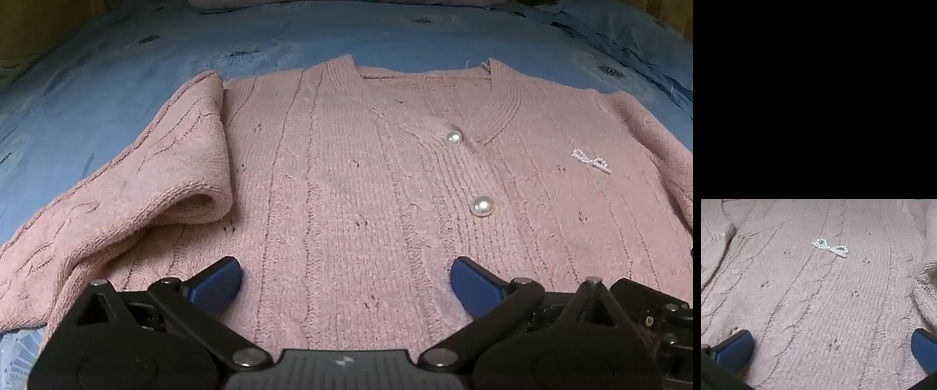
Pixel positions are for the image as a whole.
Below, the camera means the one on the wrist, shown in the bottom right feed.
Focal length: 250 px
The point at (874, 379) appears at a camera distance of 126 mm.
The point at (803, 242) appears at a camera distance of 241 mm.
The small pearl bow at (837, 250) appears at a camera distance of 225 mm.
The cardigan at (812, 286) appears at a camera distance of 189 mm.
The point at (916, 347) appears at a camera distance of 122 mm.
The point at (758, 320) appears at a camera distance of 165 mm.
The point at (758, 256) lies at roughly 228 mm from the camera.
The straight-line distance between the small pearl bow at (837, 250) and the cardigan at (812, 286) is 54 mm.
